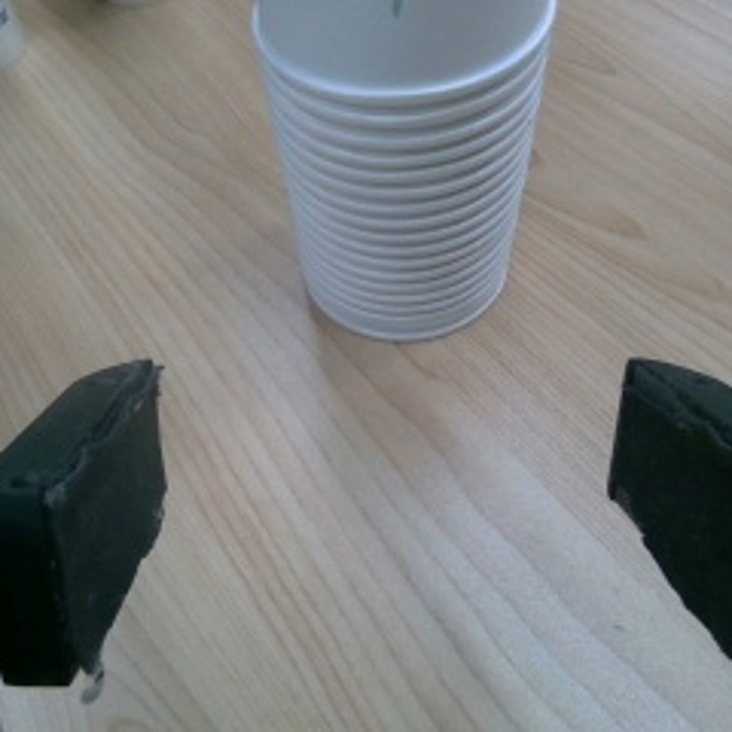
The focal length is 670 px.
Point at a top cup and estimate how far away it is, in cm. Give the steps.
Location: (394, 53)
Opposite edges: (263, 51), (529, 51)
Apparent size = 529 - 263 = 266 px
Real size ≈ 5.9 cm
Depth = focal length × real size / apparent size = 670 × 5.9 / 266 = 14.9 cm
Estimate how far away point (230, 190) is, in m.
0.27
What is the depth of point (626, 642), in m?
0.17
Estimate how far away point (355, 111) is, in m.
0.15
